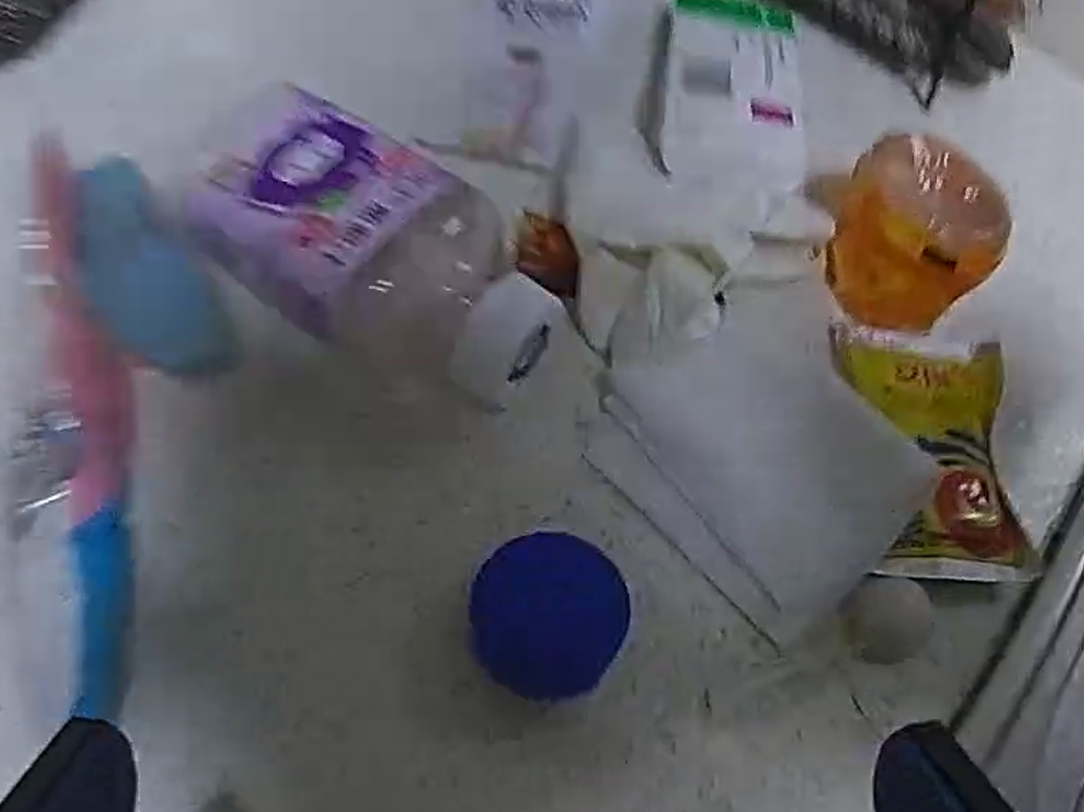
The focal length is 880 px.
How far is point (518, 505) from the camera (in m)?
0.26
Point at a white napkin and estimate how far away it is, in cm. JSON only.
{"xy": [772, 478], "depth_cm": 26.4}
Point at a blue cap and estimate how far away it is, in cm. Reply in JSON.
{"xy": [551, 606], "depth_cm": 22.3}
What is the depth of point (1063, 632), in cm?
24.4
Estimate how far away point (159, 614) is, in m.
0.24
